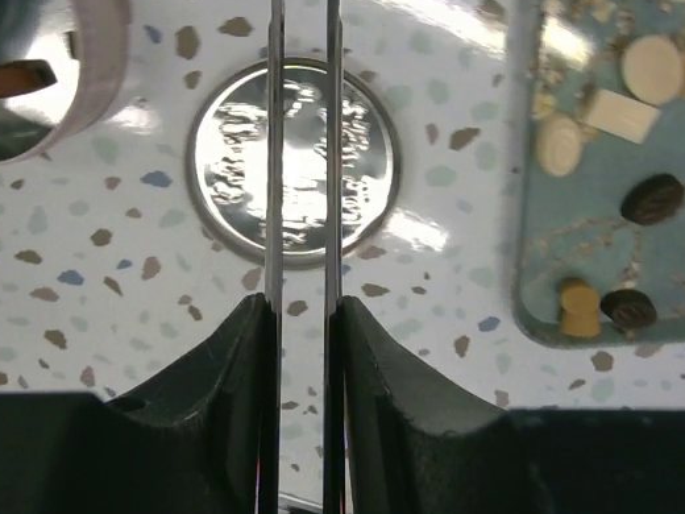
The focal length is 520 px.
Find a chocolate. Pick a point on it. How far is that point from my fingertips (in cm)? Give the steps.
Where the fingertips would meet: at (303, 307), depth: about 14.9 cm
Chocolate: at (656, 198), depth: about 31.4 cm
Forward = object depth - fingertip depth = 31.4 - 14.9 = 16.5 cm
Right of the fingertips: about 21.5 cm
Down from the fingertips: about -4.7 cm
Total distance = sqrt(forward^2 + right^2 + down^2) = sqrt(16.5^2 + 21.5^2 + (-4.7)^2) = 27.5 cm
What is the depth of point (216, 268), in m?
0.365
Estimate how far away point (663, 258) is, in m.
0.347
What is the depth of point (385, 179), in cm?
33.4
